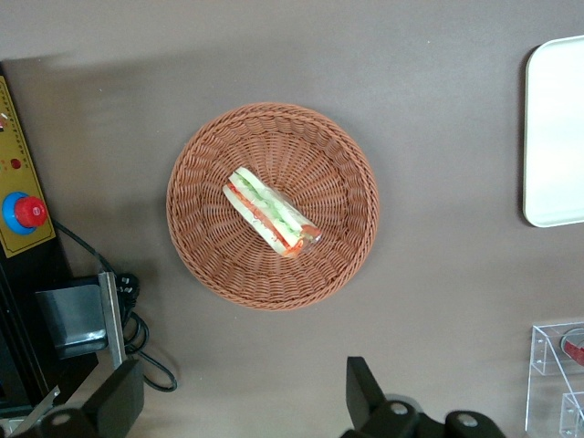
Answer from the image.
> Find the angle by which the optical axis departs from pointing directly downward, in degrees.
13 deg.
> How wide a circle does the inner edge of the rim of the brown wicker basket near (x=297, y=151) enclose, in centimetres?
27.3 centimeters.
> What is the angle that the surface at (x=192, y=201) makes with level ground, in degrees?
56 deg.
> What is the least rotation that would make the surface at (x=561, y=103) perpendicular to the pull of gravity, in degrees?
0 deg.
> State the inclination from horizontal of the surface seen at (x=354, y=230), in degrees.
58 deg.
